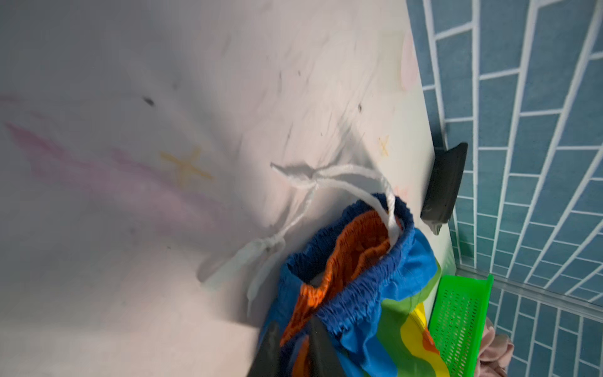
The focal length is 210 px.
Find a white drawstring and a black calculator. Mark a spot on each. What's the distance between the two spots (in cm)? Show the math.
White drawstring: at (326, 176), depth ≈ 16.3 cm
Black calculator: at (444, 183), depth ≈ 32.7 cm
Gap across the image ≈ 20.9 cm
Depth gap = 32.7 - 16.3 = 16.4 cm
Straight-line distance = √(gap across the image² + depth gap²) = √(20.9² + 16.4²) = 26.6 cm
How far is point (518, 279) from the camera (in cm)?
67.2
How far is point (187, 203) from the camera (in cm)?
9.6
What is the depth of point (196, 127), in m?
0.094
